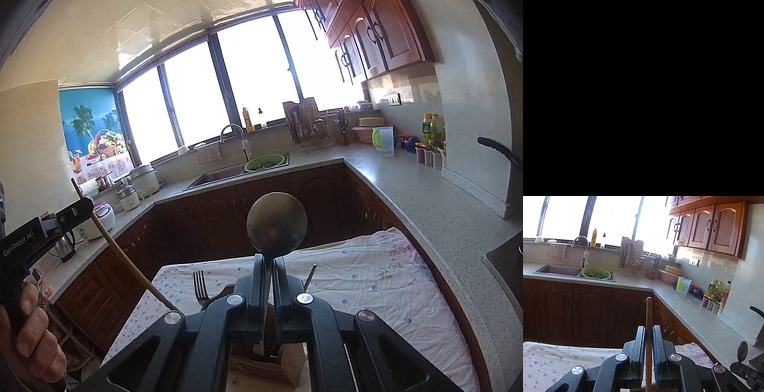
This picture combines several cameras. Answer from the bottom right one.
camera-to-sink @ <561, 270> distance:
54.4 in
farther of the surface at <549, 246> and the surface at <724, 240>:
the surface at <549, 246>
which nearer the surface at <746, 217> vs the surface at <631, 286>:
the surface at <746, 217>
